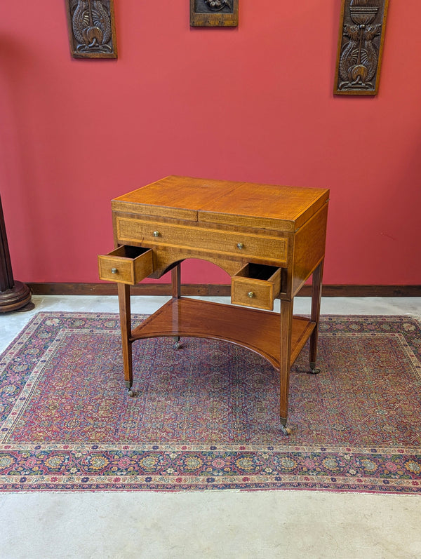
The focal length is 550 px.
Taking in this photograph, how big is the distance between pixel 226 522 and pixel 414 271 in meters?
2.33

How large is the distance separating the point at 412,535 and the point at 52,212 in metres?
2.73

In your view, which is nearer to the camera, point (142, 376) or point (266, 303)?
point (266, 303)

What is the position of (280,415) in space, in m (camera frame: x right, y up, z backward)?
(0.29, -0.57, -2.28)

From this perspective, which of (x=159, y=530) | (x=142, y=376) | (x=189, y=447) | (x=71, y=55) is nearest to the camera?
(x=159, y=530)

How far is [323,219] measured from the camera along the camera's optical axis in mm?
2449

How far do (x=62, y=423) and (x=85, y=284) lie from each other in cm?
144

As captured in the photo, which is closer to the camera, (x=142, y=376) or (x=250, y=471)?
(x=250, y=471)

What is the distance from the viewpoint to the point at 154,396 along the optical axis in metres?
2.54

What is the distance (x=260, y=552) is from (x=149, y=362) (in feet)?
4.17

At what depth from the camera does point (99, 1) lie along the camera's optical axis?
121 inches

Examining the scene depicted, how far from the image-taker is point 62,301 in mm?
3561

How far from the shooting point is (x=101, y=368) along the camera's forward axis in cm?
277

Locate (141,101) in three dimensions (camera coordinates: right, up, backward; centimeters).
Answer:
(-42, 107, -328)

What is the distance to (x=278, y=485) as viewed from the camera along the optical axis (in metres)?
2.01

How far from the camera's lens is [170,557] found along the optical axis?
1719 mm

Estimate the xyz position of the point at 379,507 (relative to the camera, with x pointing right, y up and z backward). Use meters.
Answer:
(0.59, -0.80, -1.91)

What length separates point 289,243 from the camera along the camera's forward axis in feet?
6.60

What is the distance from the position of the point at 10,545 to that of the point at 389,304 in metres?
2.60

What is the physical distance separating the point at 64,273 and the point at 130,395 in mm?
1383

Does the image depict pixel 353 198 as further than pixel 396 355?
Yes

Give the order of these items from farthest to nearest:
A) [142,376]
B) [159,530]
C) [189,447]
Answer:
1. [142,376]
2. [189,447]
3. [159,530]

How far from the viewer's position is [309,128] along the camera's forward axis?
3.29m
